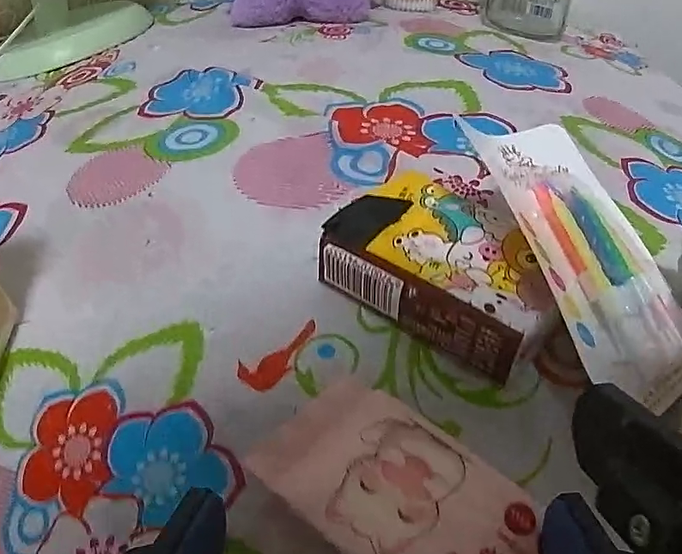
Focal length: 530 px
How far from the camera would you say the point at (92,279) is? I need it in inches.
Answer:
7.2in
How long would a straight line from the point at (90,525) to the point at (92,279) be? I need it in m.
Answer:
0.097m
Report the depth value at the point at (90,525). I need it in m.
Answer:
0.116m
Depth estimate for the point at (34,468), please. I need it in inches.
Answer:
5.0in
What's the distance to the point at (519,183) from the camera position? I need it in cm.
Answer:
16.4cm
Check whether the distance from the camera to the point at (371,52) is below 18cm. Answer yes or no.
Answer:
no
